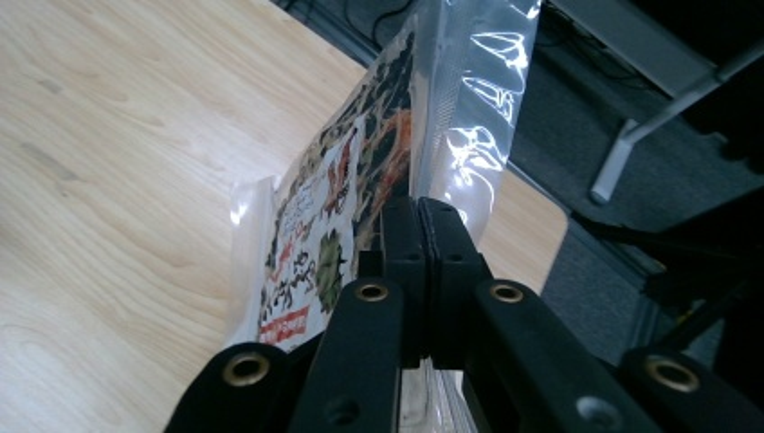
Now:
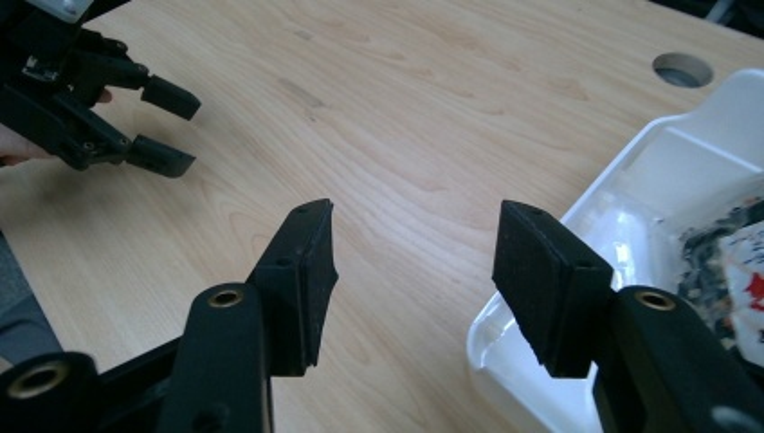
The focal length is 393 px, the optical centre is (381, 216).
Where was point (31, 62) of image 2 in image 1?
moved
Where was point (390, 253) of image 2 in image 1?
[141, 327]
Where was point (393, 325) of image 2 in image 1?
[142, 388]
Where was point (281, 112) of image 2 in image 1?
[27, 186]
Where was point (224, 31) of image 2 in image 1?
out of view
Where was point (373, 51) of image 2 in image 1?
[132, 114]
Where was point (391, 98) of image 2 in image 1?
[148, 170]
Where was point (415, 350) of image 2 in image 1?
[159, 405]
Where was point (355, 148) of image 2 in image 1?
[111, 227]
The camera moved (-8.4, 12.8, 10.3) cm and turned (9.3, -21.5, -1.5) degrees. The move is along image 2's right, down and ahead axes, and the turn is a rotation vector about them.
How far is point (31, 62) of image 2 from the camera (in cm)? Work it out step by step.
In image 1: it moved, so can't triangulate
Depth by eye ~ 23.0 cm
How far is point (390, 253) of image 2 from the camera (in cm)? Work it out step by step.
In image 1: (141, 327)
Lens distortion: small
With the camera's turn undone = (141, 327) rotated by (-9.3, 21.5, 1.5) degrees = (302, 375)
Parallax in y = 375 - 253 = 122 px
Pixels from centre = 375 - 216 = 159 px
Depth = (focal length * move down - pixels from centre * move ahead) / parallax = (393 * 12.8 - 159 * 10.3) / 122 = (5030.4 - 1637.7) / 122 = 3392.7 / 122 = 27.8 cm
